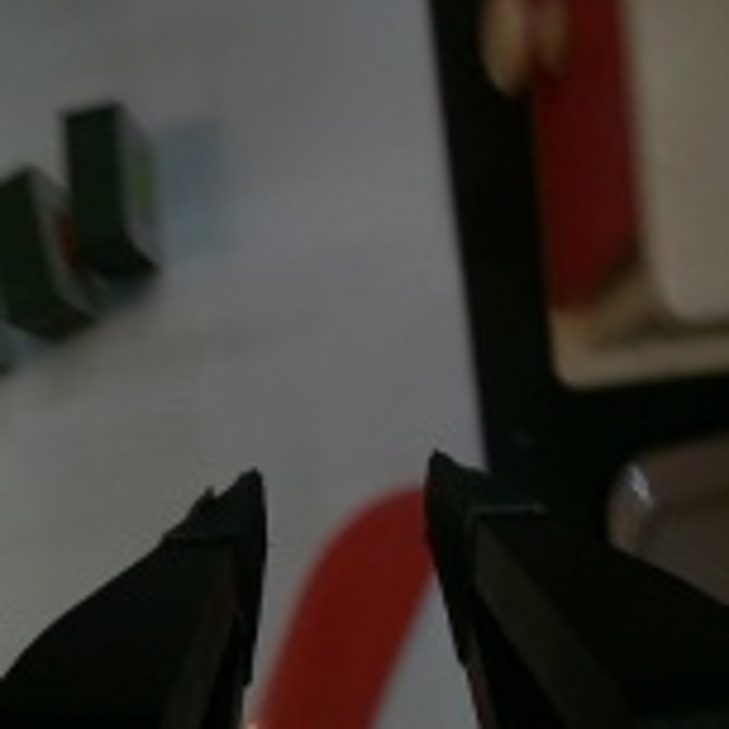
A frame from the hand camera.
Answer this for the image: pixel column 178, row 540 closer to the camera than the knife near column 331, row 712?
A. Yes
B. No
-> A
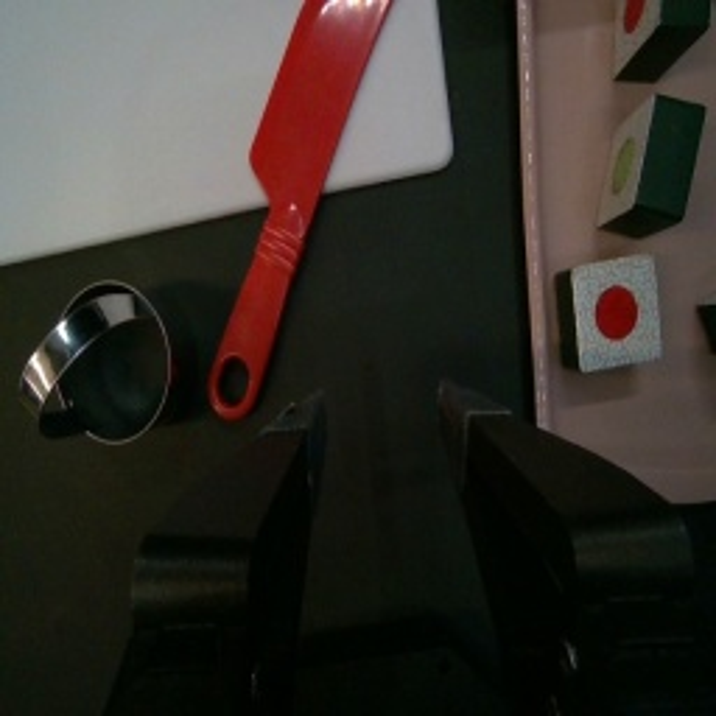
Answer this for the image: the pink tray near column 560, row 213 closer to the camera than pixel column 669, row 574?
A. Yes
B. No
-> B
